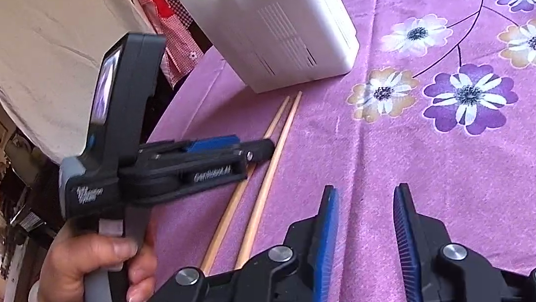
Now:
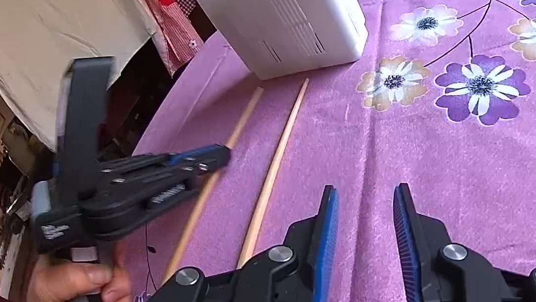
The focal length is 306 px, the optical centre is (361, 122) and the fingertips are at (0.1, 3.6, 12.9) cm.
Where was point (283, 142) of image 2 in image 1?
[276, 155]
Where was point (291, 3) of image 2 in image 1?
[281, 17]
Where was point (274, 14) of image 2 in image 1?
[266, 28]
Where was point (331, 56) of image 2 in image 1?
[323, 69]
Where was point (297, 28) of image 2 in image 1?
[288, 42]
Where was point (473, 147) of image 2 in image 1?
[459, 157]
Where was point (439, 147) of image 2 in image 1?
[425, 157]
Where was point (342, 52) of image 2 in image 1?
[332, 64]
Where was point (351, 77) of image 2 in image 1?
[342, 89]
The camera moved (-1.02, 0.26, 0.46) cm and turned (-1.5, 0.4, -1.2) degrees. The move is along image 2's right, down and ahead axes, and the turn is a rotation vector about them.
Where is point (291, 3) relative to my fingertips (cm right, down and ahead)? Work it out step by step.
In image 1: (281, 17)
Lens distortion: small
Without the rotation = (281, 17) rotated by (1.5, -0.4, 1.2) degrees = (280, 6)
Shift in x = 280 - 291 = -11 px
Pixels from centre = 280 - 361 = -81 px
Depth = (focal length * move right - pixels from centre * move ahead) / shift = (306 * (-1.02) - (-81) * 0.46) / (-11) = (-312.12 - (-37.26)) / (-11) = -274.86 / (-11) = 25.0 cm
Right of the camera ≈ -6.2 cm
Down from the camera ≈ -10.5 cm
Offset = (right, down, depth) - fingertips = (-6.2, -10.5, 25.0) - (0.1, 3.6, 12.9) = (-6.3, -14.1, 12.1) cm
Would closing now pinch that exact spot? no
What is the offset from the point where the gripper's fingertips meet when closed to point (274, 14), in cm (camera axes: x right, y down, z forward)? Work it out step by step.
In image 1: (266, 28)
Lens distortion: small
Without the rotation = (266, 28) rotated by (1.5, -0.4, 1.2) degrees = (265, 17)
Shift in x = 265 - 274 = -9 px, too small to triangulate
Estimated depth ≈ 25.9 cm
Right of the camera ≈ -7.9 cm
Down from the camera ≈ -9.9 cm
Offset = (right, down, depth) - fingertips = (-7.9, -9.9, 25.9) - (0.1, 3.6, 12.9) = (-8.0, -13.5, 13.0) cm
Would closing now pinch that exact spot? no
